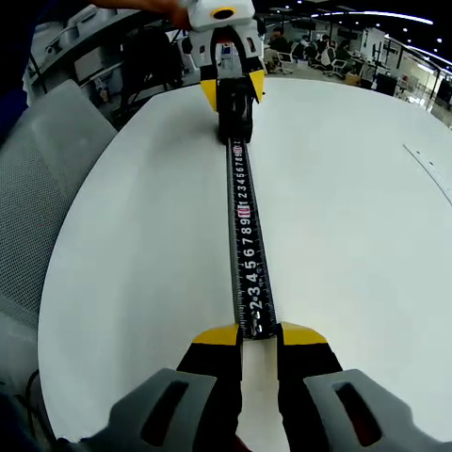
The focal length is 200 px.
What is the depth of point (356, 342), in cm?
11.9
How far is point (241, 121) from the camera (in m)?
0.228
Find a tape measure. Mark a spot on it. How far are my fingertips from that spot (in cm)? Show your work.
Where the fingertips would meet: at (261, 322), depth ≈ 12.5 cm
Tape measure: at (252, 296), depth ≈ 12.6 cm
Forward = object depth − fingertip depth = 12.6 − 12.5 = 0.1 cm
Right of the fingertips ≈ -0.6 cm
Down from the fingertips ≈ -2.0 cm
Total distance = √(forward² + right² + down²) = √(0.1² + (-0.6)² + (-2.0)²) = 2.1 cm
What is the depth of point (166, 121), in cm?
32.7
